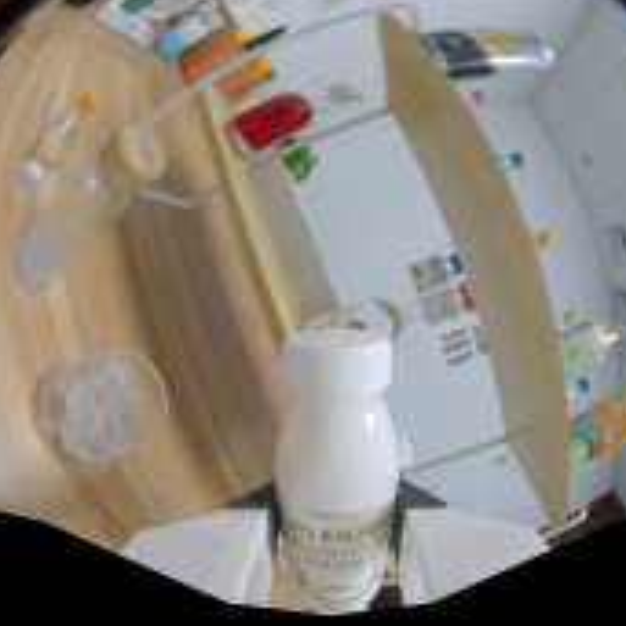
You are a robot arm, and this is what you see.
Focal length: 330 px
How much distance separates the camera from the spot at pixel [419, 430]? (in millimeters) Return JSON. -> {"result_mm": 2029}
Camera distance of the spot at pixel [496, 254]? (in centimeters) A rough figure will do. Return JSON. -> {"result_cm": 22}
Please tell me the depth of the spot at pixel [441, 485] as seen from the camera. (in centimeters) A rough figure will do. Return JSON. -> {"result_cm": 202}
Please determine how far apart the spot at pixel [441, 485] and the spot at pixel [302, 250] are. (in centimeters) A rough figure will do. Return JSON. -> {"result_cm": 238}
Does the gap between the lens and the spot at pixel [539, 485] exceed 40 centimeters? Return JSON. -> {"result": false}
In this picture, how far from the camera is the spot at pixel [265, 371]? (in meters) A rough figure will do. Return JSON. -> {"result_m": 0.50}
